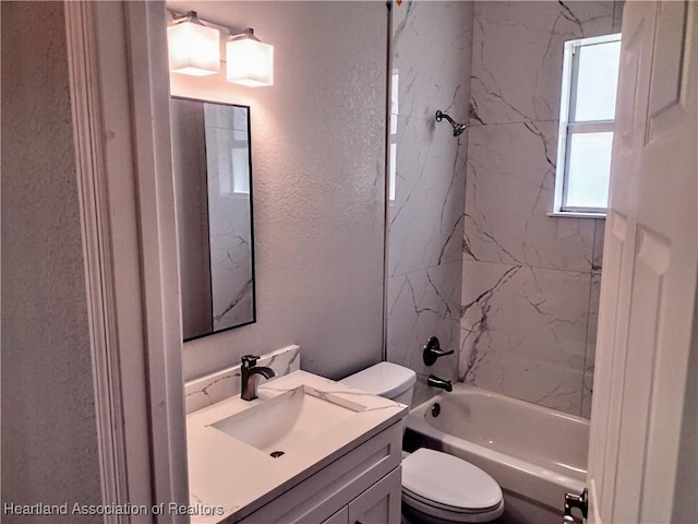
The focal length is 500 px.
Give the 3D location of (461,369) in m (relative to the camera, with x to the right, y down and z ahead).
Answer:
(0.70, 0.67, 3.12)

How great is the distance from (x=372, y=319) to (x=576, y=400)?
1.29 m

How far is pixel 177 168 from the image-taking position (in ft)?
4.93

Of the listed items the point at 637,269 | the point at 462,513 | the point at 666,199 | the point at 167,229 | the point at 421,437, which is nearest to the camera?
the point at 666,199

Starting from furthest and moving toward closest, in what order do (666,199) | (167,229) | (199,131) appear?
(199,131) > (167,229) > (666,199)

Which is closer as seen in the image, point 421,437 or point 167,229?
point 167,229

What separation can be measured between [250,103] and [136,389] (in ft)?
3.79

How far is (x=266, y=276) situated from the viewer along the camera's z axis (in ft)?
5.90

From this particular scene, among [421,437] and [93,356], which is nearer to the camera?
[93,356]

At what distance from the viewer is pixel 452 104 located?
2.70 m

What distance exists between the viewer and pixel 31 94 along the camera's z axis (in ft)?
2.45

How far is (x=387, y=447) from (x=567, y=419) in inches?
61.5

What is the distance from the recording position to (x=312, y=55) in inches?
72.7

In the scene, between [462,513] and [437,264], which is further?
[437,264]

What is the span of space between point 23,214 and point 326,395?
1155mm

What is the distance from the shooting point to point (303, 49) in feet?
5.95

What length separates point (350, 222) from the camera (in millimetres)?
2117

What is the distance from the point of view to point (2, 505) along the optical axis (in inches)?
37.1

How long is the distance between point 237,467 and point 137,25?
102 cm

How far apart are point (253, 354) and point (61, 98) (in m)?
1.24

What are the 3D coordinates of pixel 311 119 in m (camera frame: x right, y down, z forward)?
(-0.14, -0.53, 1.87)

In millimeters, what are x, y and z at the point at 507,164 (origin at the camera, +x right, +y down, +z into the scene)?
(878, -540, 2785)

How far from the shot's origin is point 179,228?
5.04ft
